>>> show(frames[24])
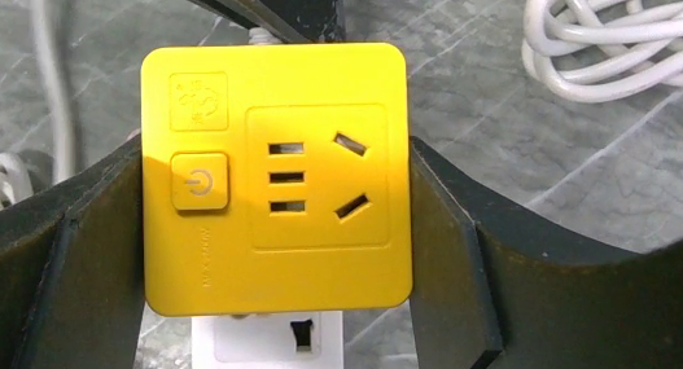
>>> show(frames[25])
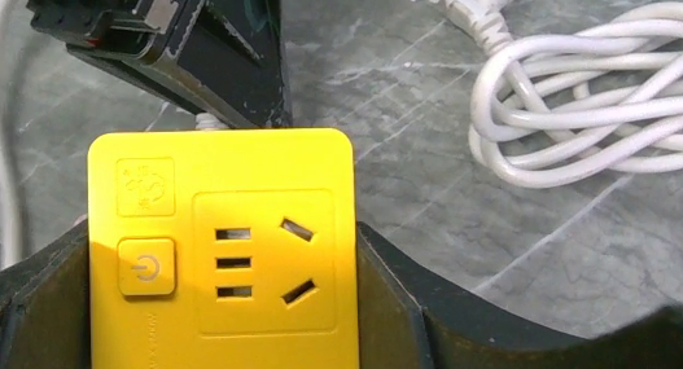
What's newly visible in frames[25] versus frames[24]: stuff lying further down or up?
up
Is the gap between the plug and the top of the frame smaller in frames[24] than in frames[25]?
yes
